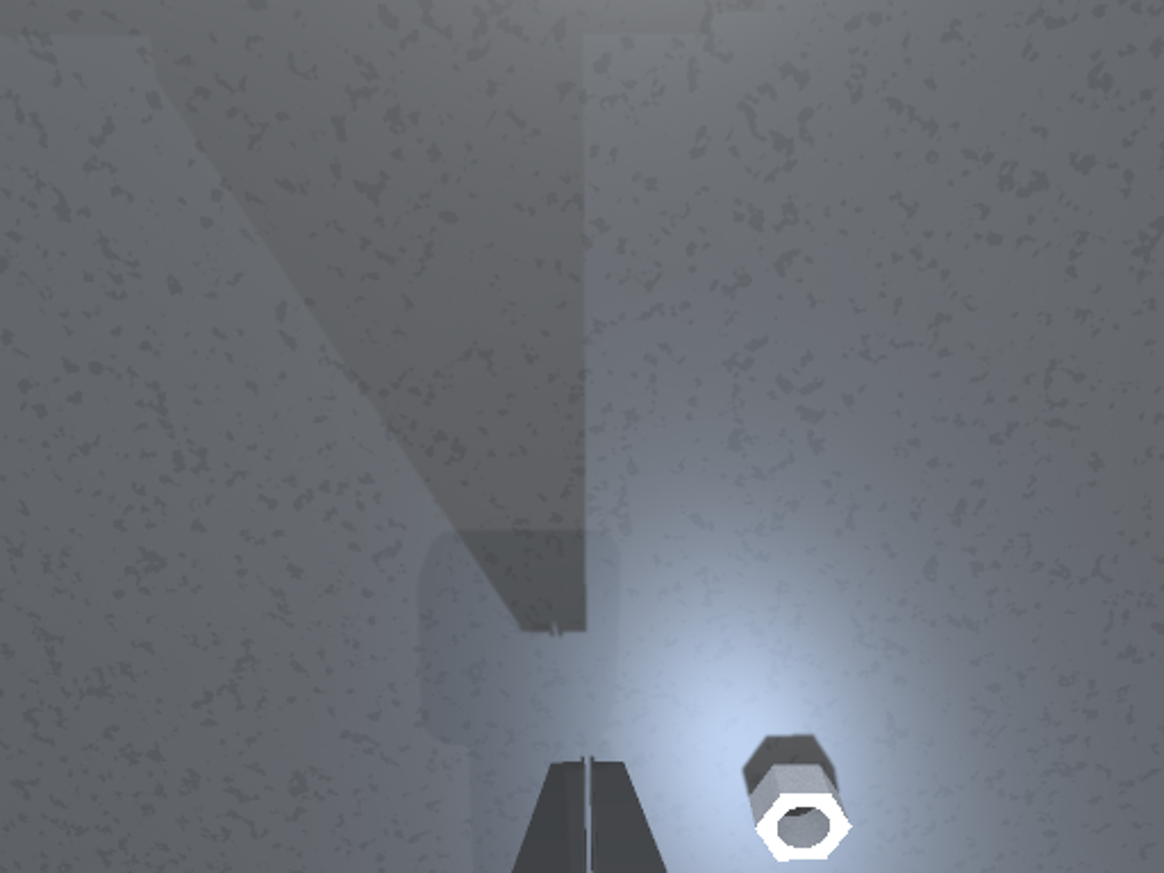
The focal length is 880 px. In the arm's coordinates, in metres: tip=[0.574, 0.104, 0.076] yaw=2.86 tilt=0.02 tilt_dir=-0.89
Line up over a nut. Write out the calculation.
Nut: at (808, 826)
Where the gripper would land: (588, 698)
Gap right in the picture ≈ 0.044 m
Gap up in the picture ≈ -0.029 m
Picture right, in the arm's axes = (cos(yaw), sin(yaw)) = (cos(2.86), sin(2.86)) = (-0.961, 0.278)
Picture up, in the arm's axes = (-sin(yaw), cos(yaw)) = (-0.278, -0.961)
Move = gap right · picture right + gap up · picture up = 0.044 · (-0.961, 0.278) + (-0.029) · (-0.278, -0.961) = (-0.034, 0.040) m
Goal = tip + move = (0.574, 0.104) + (-0.034, 0.040) = (0.540, 0.144) m
Length of the move = √((-0.034)² + 0.040²) = 0.052 m
Lined up already (within 0.02 m)? 0.052 ≥ 0.02, so no
